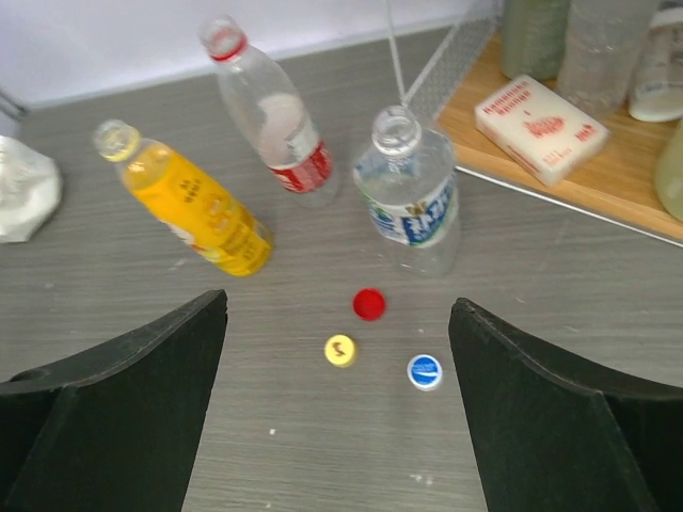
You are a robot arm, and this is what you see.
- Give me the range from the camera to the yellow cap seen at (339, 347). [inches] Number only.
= 15.9
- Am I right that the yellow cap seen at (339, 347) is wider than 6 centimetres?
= Nope
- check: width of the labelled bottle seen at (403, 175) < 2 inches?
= Nope
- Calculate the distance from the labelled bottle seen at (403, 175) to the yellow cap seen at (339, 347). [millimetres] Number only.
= 192
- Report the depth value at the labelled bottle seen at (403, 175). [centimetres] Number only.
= 28.4
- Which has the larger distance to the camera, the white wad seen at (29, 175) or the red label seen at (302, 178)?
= white wad
